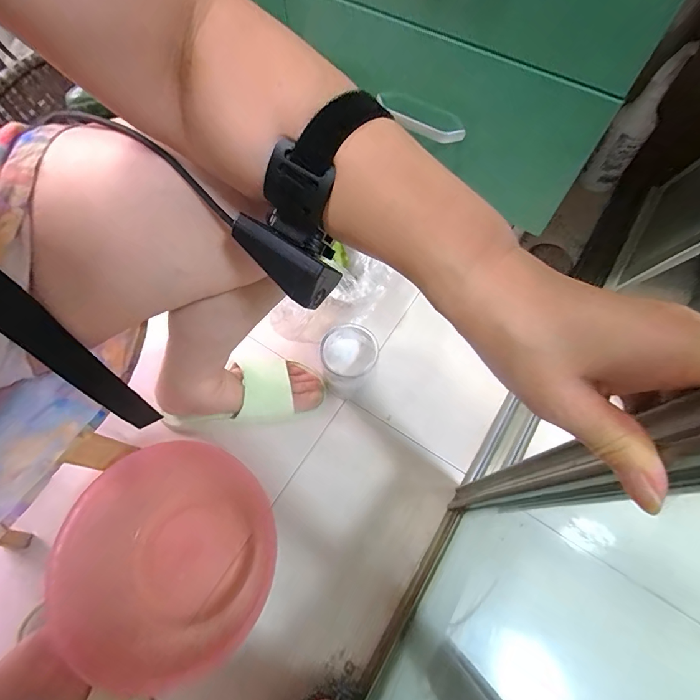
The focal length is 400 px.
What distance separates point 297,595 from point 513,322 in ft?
1.66

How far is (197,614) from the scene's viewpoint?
1.663 ft

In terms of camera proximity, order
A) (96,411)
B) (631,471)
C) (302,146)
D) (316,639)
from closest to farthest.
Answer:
(631,471), (302,146), (96,411), (316,639)

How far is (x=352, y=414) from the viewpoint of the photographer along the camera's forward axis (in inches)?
24.39

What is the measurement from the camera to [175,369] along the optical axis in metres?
0.50

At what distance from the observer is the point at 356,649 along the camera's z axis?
1.618ft

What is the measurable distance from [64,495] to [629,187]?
1139mm

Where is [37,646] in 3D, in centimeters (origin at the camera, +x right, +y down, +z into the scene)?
(-34.8, 33.0, 44.7)

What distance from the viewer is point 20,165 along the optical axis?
28.4 cm

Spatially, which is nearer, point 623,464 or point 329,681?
point 623,464

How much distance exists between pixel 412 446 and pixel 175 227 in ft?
1.46

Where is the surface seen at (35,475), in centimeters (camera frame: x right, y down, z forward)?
(-32.6, 13.0, 41.6)

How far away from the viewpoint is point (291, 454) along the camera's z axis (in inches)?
23.29

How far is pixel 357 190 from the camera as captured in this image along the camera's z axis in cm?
19.8

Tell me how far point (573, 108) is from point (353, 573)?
78.6 cm

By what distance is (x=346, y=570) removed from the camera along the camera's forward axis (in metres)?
0.54

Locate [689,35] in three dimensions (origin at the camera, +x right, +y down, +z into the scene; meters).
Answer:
(0.452, -0.418, 0.534)

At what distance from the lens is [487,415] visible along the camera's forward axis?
591mm

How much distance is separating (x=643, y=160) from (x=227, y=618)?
1.03 meters

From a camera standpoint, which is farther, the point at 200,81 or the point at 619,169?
the point at 619,169

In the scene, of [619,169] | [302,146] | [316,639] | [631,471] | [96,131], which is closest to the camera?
[631,471]

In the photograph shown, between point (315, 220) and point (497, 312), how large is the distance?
0.357ft

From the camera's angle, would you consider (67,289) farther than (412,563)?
No
